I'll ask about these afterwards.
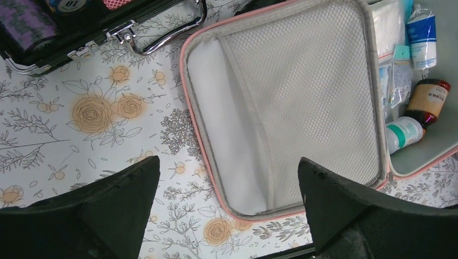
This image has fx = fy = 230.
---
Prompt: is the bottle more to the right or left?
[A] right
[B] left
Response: [A]

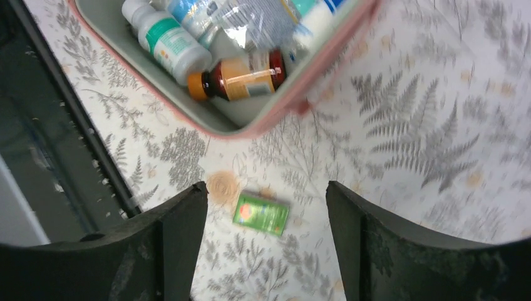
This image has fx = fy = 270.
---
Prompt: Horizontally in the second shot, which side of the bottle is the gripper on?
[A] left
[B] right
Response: [B]

